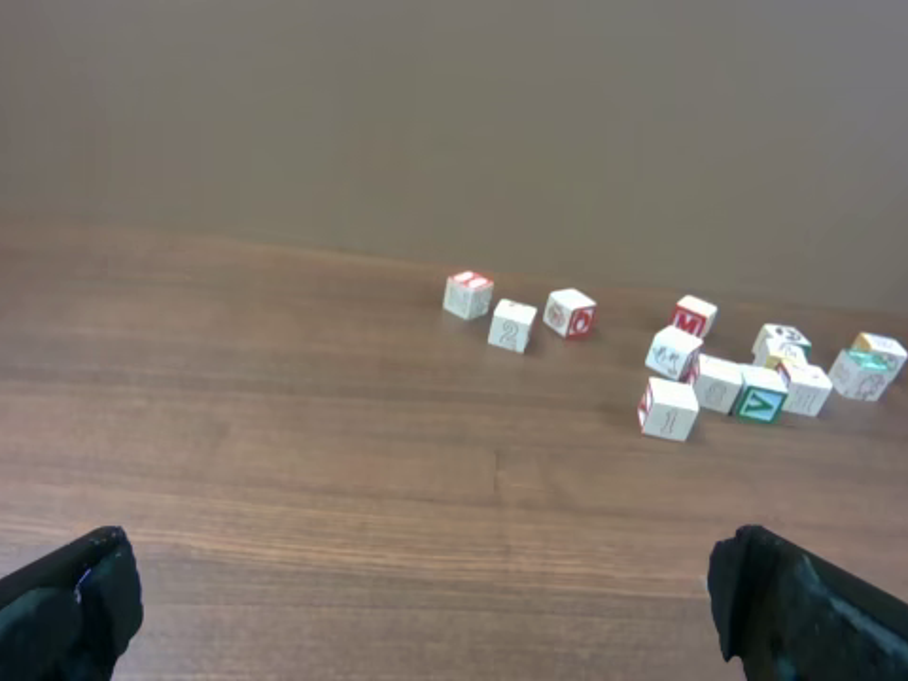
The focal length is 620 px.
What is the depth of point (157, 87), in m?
0.542
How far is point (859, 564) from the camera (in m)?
0.343
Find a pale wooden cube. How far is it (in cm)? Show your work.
Position in the image: (666, 403)
Edge pixels: (639, 403), (694, 416)
Apparent size = sqrt((694 - 639)^2 + (416 - 403)^2) = 57 px
Physical size ≈ 3.6 cm
Depth = focal length * physical size / apparent size = 620 * 3.6 / 57 = 39.2 cm
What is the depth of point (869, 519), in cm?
37.8
